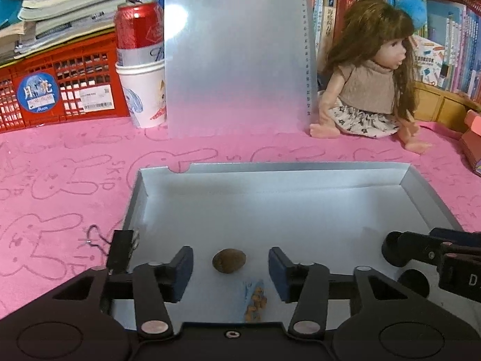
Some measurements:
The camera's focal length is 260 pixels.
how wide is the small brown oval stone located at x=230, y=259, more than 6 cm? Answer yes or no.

no

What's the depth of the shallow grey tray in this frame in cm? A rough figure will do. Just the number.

23

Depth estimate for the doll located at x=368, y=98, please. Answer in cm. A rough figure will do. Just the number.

35

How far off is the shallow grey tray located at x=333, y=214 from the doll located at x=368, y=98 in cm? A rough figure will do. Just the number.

24

